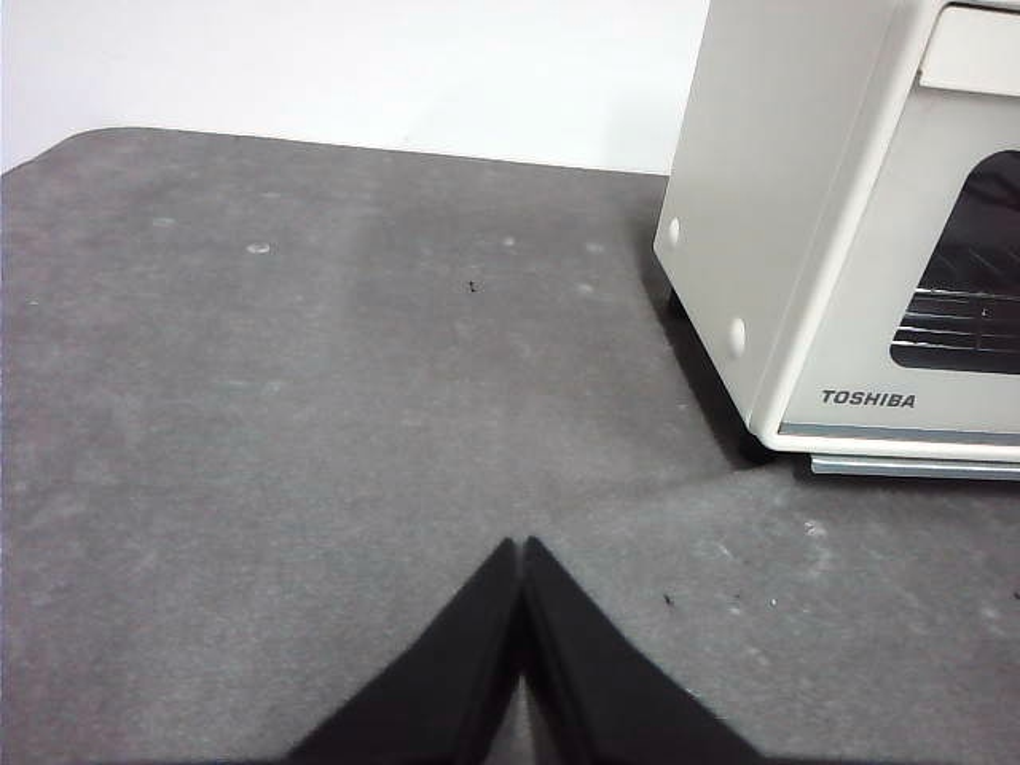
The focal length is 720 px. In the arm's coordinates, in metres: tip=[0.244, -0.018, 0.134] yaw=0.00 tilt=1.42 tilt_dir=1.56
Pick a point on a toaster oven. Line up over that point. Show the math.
Toaster oven: pixel (837, 238)
Spot straight below the gripper: below the picture
Offset right in the picture: about 0.109 m
Offset up in the picture: about 0.155 m
Picture right, in the arm's axes = (cos(yaw), sin(yaw)) = (cos(0.00), sin(0.00)) = (1.000, 0.000)
Picture up, in the arm's axes = (-sin(yaw), cos(yaw)) = (0.000, 1.000)
Move = offset right * picture right + offset up * picture up = 0.109 * (1.000, 0.000) + 0.155 * (0.000, 1.000) = (0.109, 0.155) m
Target = tip + move = (0.244, -0.018) + (0.109, 0.155) = (0.353, 0.137) m
Distance to move = sqrt(0.109^2 + 0.155^2) = 0.189 m
Already lined up (within 0.02 m)? 0.189 >= 0.02, so no
